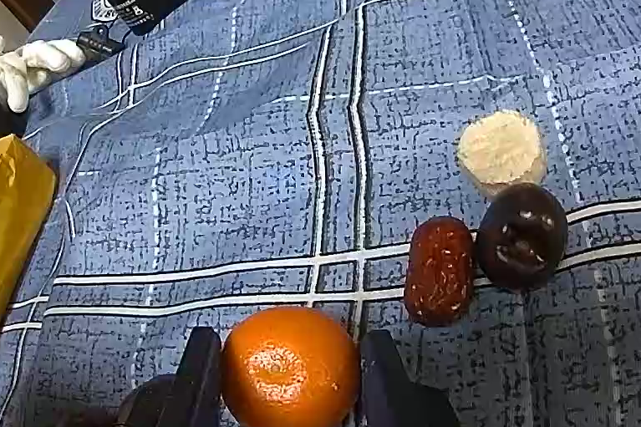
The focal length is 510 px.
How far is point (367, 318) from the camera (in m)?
0.149
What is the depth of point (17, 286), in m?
0.254
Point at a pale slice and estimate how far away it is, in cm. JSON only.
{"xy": [501, 149], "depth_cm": 14.6}
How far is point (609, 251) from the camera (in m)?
0.122
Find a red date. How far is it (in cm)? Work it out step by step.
Position in the image: (438, 270)
Endpoints: (435, 326), (446, 216)
Span in pixels = √((446 - 435)² + (326 - 216)²) = 111 px
Real span ≈ 3.0 cm
Distance from the camera = focal length · real span / span in pixels = 510 · 3.0 / 111 = 13.8 cm
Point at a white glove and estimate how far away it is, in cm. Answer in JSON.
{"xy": [39, 63], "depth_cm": 35.7}
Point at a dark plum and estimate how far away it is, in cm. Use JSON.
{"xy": [521, 235], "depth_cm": 12.1}
